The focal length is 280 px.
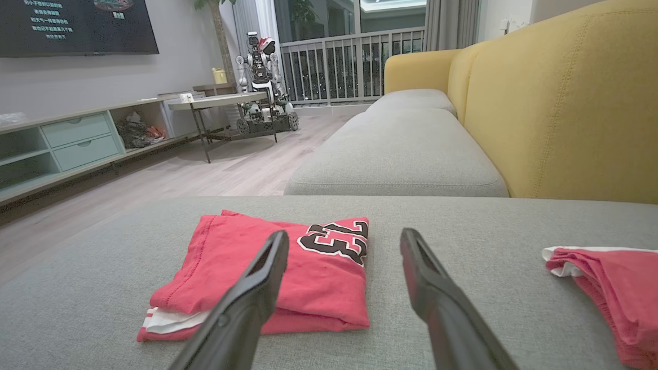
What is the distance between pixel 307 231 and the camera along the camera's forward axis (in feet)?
1.058

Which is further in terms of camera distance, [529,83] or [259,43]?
[259,43]

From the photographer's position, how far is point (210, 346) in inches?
2.53

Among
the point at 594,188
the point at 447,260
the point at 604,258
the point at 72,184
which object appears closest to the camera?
the point at 604,258

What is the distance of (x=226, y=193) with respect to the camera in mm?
1606

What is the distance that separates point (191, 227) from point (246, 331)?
17.11 inches

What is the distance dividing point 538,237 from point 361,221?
0.709ft

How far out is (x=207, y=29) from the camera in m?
3.211

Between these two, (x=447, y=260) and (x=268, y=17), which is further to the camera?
(x=268, y=17)

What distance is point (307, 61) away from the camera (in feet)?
12.473

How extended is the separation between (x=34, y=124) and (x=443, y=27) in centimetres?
358.9

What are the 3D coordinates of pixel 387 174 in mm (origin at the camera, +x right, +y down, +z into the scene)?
(142, -25, 674)

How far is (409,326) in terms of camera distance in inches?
9.28

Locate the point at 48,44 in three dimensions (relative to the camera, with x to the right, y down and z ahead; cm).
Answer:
(-185.7, -92.8, 182.1)

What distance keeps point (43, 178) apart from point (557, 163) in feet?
8.143

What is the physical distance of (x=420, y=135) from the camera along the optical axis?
93.2cm

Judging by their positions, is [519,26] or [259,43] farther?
[259,43]

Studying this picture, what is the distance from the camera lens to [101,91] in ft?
7.230

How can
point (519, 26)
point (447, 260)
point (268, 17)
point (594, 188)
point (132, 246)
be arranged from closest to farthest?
point (447, 260) < point (132, 246) < point (594, 188) < point (519, 26) < point (268, 17)

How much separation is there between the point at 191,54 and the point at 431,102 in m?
2.643

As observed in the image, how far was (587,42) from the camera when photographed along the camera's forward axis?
438mm

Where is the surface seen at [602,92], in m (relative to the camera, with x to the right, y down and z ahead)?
(0.463, -0.158, 0.442)

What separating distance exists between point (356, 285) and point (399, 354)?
0.218 feet
